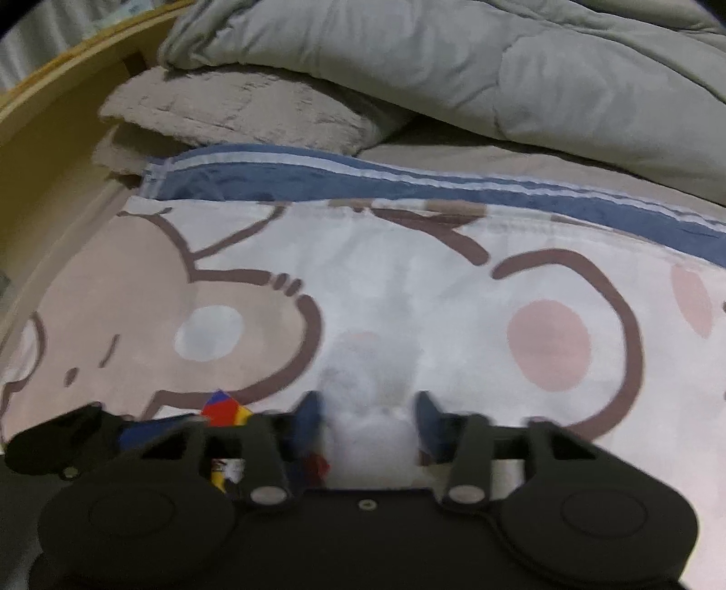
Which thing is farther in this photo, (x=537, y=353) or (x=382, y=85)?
(x=382, y=85)

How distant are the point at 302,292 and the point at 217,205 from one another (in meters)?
0.16

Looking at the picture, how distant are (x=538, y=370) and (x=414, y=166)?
0.843ft

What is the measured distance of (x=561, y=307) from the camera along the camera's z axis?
156mm

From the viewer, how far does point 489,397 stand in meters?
0.15

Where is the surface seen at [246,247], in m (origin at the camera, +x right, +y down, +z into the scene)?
(-0.099, -0.054, 0.252)

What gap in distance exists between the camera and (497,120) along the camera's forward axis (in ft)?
0.95

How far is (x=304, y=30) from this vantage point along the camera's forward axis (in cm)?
25.4

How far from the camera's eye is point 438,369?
0.548ft

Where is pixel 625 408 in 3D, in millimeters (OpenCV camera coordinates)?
(125, 46, 127)

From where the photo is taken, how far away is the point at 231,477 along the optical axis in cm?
13.4

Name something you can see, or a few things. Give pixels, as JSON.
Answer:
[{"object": "crumpled tissue", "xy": [367, 408]}]

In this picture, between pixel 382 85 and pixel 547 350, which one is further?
pixel 382 85

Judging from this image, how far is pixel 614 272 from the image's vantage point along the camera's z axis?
5.98 inches

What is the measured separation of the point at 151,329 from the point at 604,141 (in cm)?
45.1

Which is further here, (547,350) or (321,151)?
(321,151)

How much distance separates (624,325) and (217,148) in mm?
388

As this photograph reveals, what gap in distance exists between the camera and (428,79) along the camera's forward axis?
0.893ft
